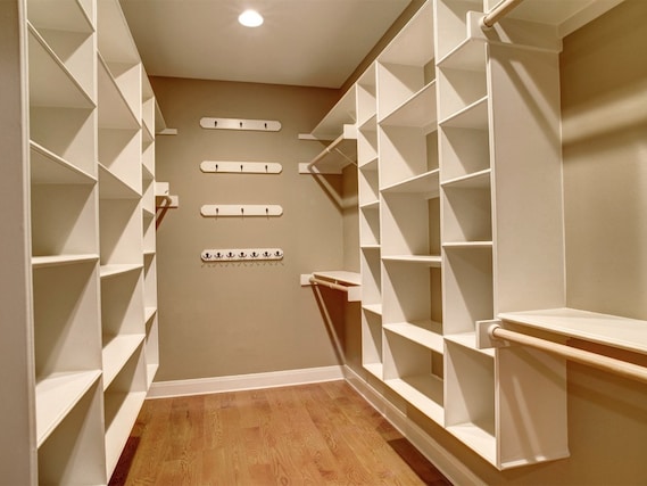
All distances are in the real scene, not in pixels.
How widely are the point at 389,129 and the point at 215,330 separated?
7.21ft

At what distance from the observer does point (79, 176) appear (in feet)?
4.34

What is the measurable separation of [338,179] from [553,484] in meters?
2.71

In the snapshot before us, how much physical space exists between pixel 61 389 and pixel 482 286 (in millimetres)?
1601

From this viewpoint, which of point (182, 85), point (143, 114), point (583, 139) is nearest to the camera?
point (583, 139)

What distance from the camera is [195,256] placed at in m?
3.30

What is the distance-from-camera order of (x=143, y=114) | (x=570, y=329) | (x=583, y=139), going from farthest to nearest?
(x=143, y=114)
(x=583, y=139)
(x=570, y=329)

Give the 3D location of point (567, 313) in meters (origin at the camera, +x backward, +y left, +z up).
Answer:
(-1.33, -0.81, -0.24)

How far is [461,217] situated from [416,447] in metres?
1.44

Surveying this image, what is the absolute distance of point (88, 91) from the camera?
1404 millimetres

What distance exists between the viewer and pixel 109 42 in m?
2.00

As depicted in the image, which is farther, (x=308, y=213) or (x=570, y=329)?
(x=308, y=213)

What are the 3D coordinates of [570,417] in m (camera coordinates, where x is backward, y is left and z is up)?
(-1.39, -0.86, -0.61)

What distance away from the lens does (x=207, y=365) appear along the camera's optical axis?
10.9 ft

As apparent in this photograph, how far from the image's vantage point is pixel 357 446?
233 cm

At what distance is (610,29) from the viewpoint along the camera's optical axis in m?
1.24

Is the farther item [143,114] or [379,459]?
[143,114]

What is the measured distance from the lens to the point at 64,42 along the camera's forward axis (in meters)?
1.41

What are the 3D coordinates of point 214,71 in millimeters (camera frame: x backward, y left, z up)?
(-3196, 886, 1391)

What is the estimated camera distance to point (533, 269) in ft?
4.54

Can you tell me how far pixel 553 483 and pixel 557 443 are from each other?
205 mm

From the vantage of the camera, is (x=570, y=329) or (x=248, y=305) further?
(x=248, y=305)

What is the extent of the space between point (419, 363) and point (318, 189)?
186 cm
